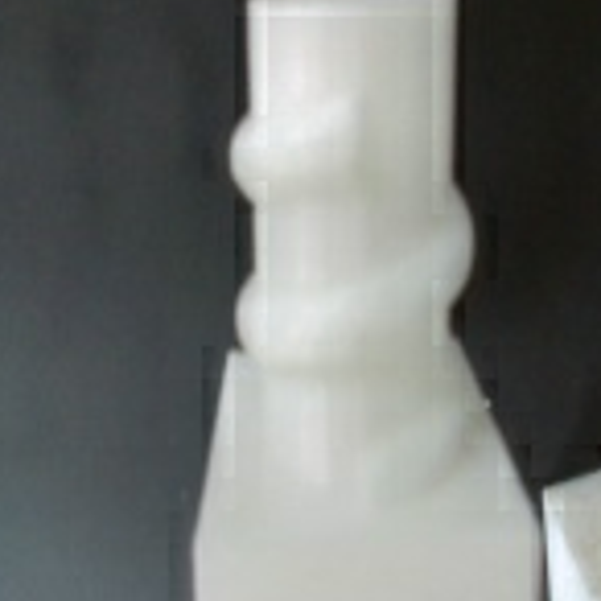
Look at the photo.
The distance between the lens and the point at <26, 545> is 6.3 in.
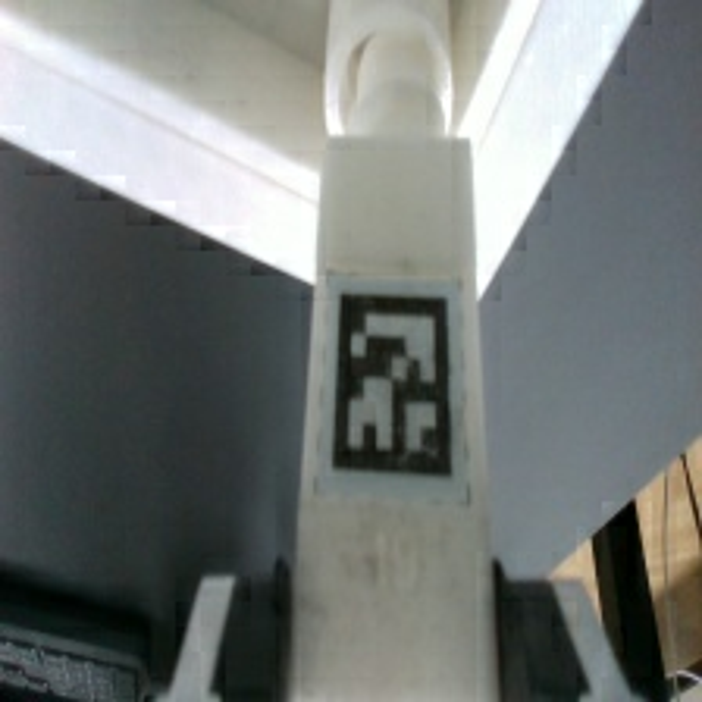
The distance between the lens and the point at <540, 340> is 8.7 in.
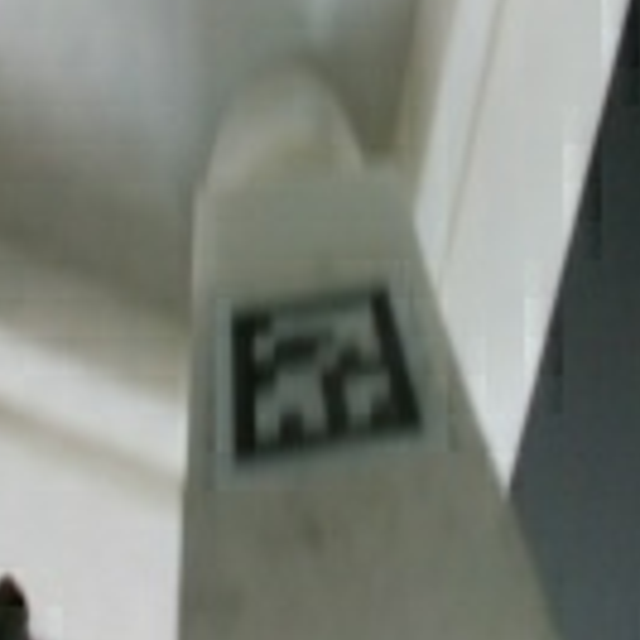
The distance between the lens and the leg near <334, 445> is 3.2 in.
